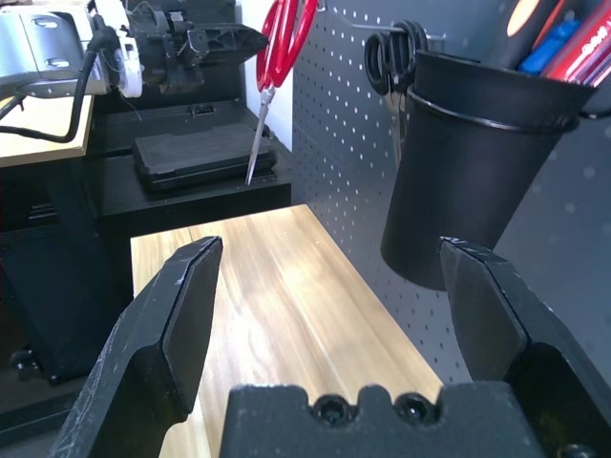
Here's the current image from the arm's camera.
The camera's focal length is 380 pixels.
(1) Under 90 centimetres from the camera, the spot at pixel (298, 299)? Answer in JSON.
Solution: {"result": true}
(2) Is the spot at pixel (368, 214) farther from the camera than the spot at pixel (24, 84), or is it the other way around? Answer in JSON.
Solution: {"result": "spot at pixel (368, 214)"}
(3) what is distance of the spot at pixel (88, 212) to the camera
Report lengths in centimeters. Answer in JSON.
Solution: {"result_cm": 61.6}
(4) How far off is the spot at pixel (482, 93) from whoever took this picture (centimeters)? Answer in JSON.
Solution: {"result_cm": 15.9}
(5) Depth estimate for the spot at pixel (579, 237), please. Report lengths in centimeters. Answer in JSON.
Solution: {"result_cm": 23.0}
(6) Range to the spot at pixel (217, 146) (centimeters)? Answer in JSON.
Solution: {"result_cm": 96.6}
(7) What's the 3D distance the spot at pixel (88, 212) to the spot at pixel (579, 237) (centimeters)? Answer in JSON.
Solution: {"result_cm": 64.7}
(8) I'm wondering how far the spot at pixel (217, 146) is from the spot at pixel (482, 93). Report lengths in centimeters. Answer in JSON.
Solution: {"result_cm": 87.0}
